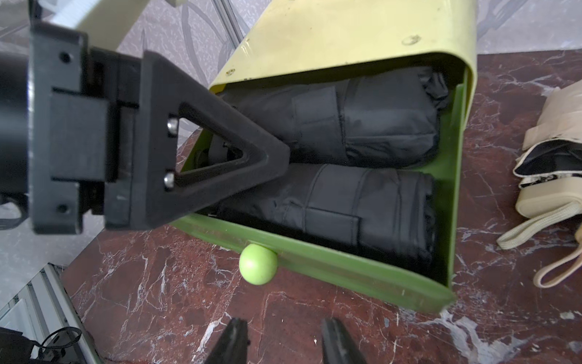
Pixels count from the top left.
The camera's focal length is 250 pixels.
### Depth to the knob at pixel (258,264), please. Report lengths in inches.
~5.5 inches

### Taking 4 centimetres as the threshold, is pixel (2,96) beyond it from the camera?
yes

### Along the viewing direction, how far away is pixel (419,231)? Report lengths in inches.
~4.6 inches

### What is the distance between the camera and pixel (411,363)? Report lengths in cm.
~23.0 centimetres

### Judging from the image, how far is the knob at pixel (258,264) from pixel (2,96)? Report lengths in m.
~0.124 metres

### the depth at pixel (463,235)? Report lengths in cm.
~28.5 centimetres

